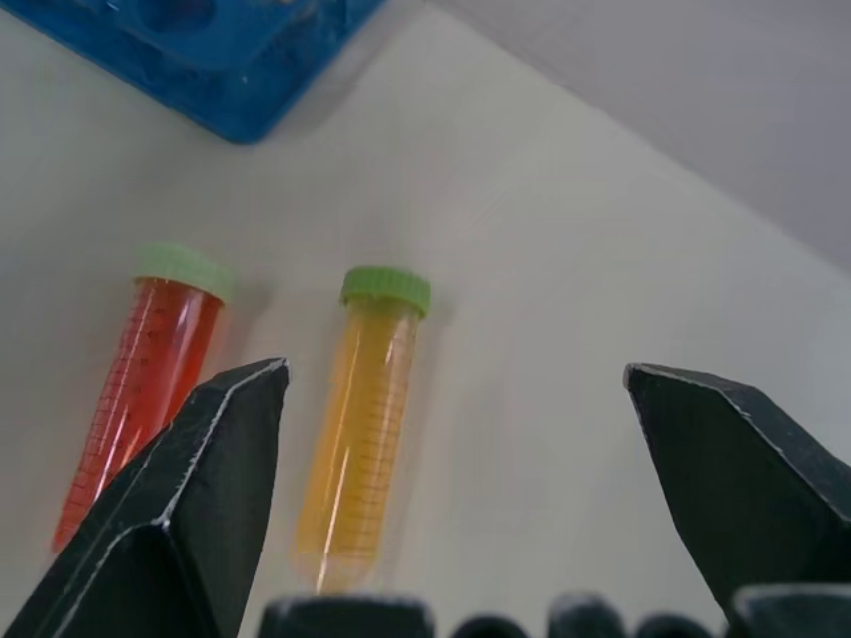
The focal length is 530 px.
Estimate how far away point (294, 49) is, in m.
0.232
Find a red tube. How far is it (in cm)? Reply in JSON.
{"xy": [140, 371], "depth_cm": 17.5}
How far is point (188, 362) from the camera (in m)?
0.181
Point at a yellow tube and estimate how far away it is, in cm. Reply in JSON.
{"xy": [359, 425], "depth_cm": 18.5}
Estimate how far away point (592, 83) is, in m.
0.293
